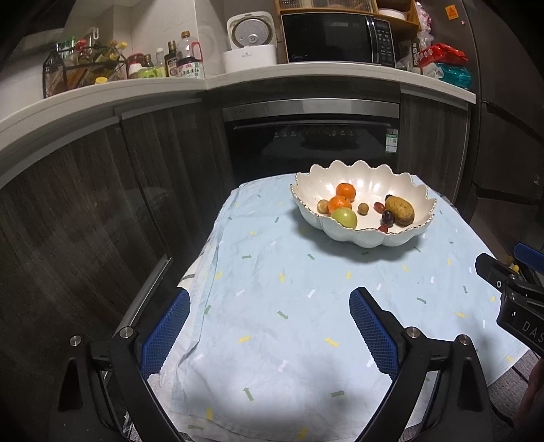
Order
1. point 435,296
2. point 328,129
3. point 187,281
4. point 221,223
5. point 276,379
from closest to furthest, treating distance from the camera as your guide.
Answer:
point 276,379
point 435,296
point 187,281
point 221,223
point 328,129

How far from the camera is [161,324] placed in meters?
0.07

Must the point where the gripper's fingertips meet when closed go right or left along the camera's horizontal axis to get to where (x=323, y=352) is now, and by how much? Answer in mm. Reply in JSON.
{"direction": "right", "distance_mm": 59}

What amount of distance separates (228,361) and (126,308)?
24.7cm

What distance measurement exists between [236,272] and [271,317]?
9.4 centimetres

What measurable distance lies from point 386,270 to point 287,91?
55.6 cm

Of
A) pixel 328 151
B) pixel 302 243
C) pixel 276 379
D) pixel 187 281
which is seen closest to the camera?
pixel 276 379

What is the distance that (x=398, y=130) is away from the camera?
0.53m

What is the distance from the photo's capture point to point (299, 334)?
0.22 m

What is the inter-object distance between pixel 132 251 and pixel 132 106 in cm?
28.2

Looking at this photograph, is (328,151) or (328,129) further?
(328,151)

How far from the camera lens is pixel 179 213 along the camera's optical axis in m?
0.49

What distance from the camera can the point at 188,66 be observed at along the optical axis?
20.25 inches

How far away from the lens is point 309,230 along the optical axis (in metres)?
0.37

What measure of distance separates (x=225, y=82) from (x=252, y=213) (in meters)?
0.43

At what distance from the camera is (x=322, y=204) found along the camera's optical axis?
391 millimetres

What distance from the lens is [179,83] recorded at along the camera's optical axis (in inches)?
15.29

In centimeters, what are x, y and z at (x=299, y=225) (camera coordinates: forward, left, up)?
(38.7, -5.5, 1.1)

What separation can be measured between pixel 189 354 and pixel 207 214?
48.7 cm

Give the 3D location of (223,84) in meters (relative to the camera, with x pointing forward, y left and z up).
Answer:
(0.511, 0.139, 0.448)

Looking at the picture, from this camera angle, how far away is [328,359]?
0.18 meters

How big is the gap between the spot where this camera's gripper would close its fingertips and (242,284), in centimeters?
16.6

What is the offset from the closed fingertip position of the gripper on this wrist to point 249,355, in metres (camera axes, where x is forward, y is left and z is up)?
(0.069, 0.022, -0.101)

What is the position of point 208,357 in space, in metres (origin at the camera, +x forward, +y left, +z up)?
(0.198, 0.069, -0.142)

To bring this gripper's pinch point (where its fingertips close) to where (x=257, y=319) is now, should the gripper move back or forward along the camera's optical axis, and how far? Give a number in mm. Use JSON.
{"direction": "forward", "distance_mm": 109}

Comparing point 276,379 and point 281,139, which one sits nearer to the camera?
point 276,379
